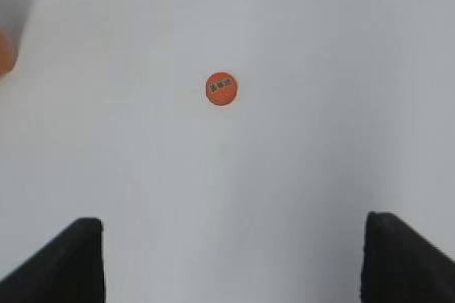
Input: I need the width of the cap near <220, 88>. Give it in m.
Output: I'd say 0.029 m.
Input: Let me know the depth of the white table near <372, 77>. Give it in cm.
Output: It's about 47.6 cm away.
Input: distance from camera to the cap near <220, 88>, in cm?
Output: Around 45.8 cm.
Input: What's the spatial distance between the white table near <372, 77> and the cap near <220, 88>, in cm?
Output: About 14.5 cm, straight-line.
